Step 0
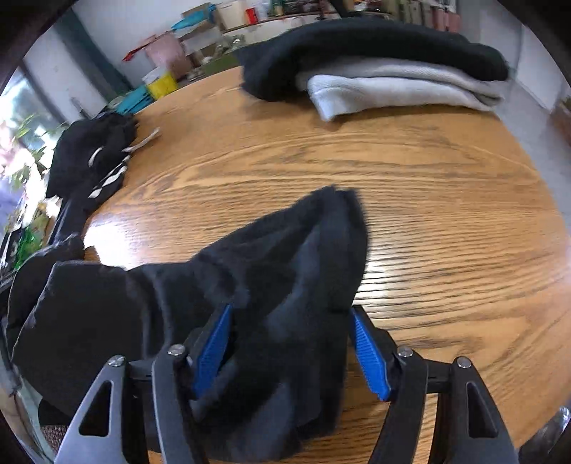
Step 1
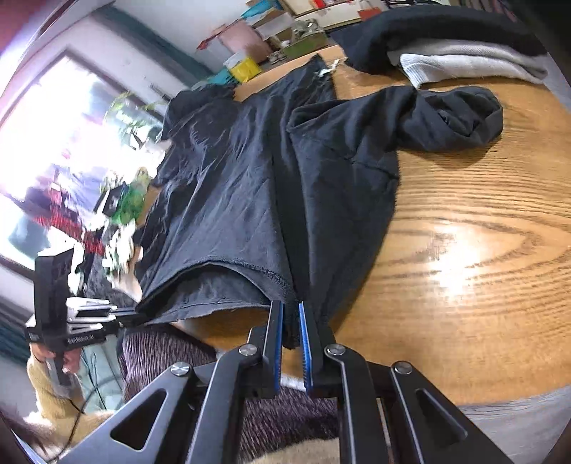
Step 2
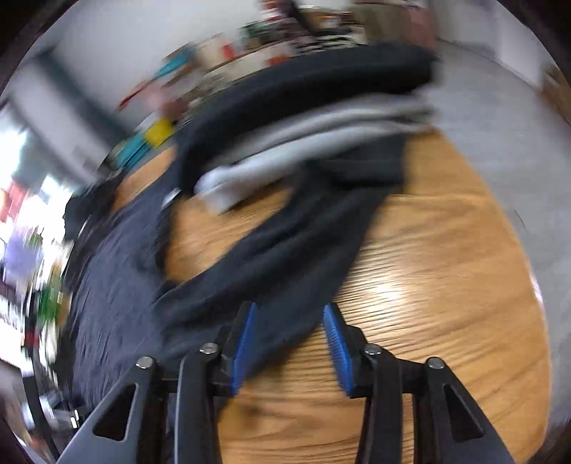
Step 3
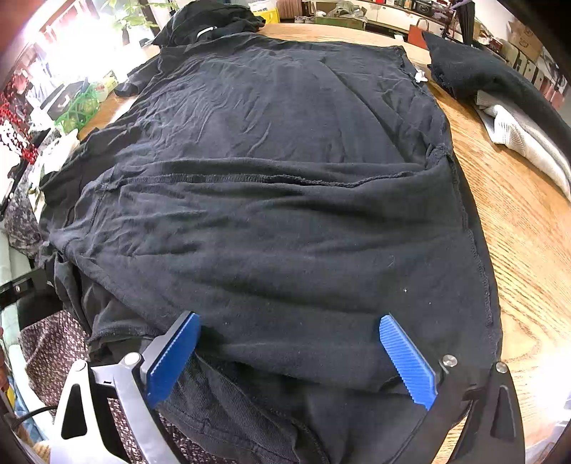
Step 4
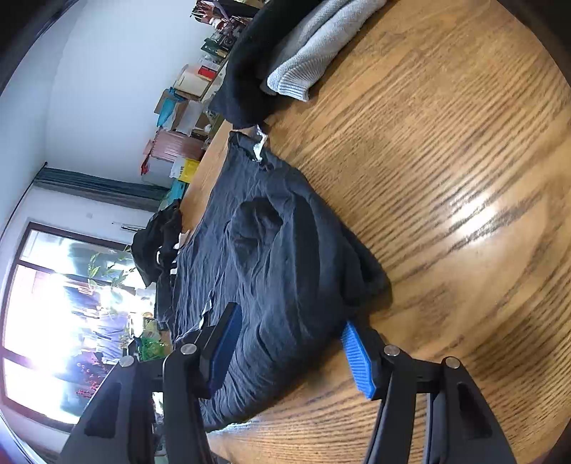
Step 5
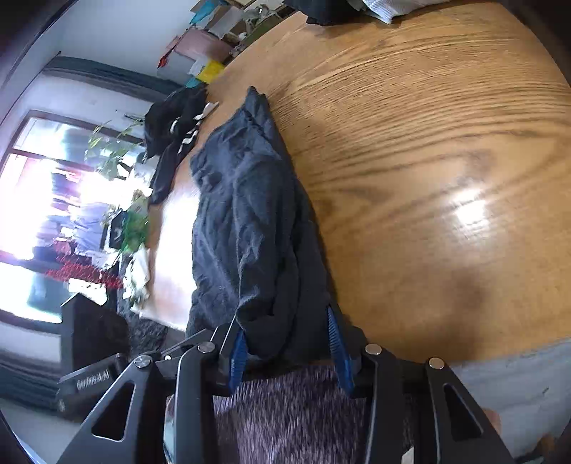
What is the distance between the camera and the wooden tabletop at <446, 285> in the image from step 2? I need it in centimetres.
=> roughly 14.7 centimeters
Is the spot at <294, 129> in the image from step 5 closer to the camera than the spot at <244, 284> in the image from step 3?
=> no
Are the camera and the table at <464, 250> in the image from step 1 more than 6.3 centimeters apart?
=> yes
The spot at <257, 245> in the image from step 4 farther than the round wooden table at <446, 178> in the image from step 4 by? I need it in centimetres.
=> roughly 10.5 centimeters
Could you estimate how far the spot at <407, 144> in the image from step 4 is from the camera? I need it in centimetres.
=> roughly 10.9 centimeters
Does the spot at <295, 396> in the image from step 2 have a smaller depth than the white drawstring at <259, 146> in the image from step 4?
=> yes
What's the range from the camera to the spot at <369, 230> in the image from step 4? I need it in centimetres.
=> roughly 12.4 centimeters
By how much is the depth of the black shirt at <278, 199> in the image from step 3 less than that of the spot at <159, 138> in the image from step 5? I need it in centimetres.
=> 32.6 centimeters
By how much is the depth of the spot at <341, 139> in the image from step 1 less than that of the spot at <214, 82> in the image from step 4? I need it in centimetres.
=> 140.9 centimeters
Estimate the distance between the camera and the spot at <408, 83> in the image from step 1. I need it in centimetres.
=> roughly 20.3 centimeters
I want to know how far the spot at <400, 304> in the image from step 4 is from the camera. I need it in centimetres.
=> roughly 10.0 centimeters
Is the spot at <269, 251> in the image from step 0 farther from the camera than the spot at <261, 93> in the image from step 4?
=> no
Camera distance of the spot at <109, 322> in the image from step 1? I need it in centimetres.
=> roughly 17.1 centimeters
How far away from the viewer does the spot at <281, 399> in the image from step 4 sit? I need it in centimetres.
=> roughly 15.2 centimeters
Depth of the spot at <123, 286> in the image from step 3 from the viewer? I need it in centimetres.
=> roughly 12.3 centimeters
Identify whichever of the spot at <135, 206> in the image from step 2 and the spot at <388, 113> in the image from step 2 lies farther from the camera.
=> the spot at <135, 206> in the image from step 2
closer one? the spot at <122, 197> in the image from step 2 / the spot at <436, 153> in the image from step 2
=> the spot at <436, 153> in the image from step 2
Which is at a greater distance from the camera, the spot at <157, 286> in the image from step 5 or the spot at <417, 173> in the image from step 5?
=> the spot at <157, 286> in the image from step 5
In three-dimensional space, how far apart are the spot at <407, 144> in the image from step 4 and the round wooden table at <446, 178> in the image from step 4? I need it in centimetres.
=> roughly 3.5 centimeters
